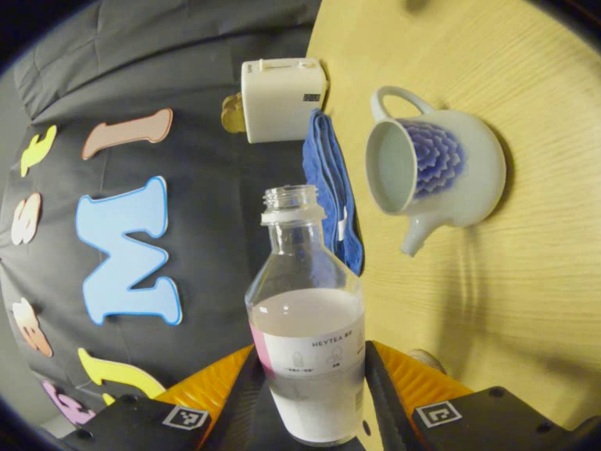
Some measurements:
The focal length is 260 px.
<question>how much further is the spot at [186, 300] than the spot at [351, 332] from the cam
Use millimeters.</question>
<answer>364 millimetres</answer>
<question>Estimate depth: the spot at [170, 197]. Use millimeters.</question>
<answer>507 millimetres</answer>
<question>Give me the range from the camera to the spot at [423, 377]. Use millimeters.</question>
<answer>81 millimetres</answer>
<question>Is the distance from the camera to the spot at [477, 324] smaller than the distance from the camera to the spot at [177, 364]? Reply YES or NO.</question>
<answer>YES</answer>
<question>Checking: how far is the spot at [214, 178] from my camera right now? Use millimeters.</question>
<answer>527 millimetres</answer>
